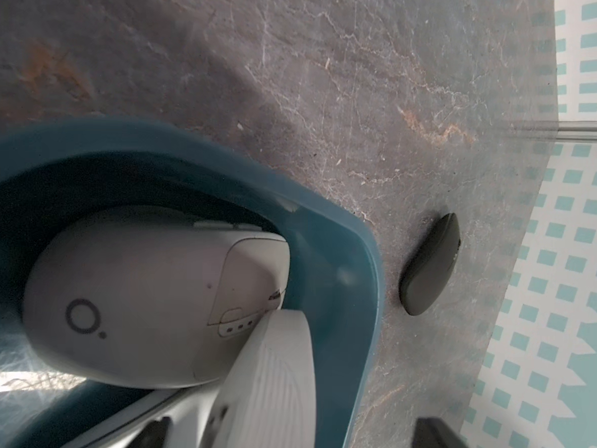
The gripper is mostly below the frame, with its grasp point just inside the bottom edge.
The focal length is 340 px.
With a tolerance of 2.8 centimeters, is the gripper pointed at the white mouse located at (150,289)?
no
Estimate depth: the white mouse located at (150,289). Report lengths in centimetres.
10.8 centimeters
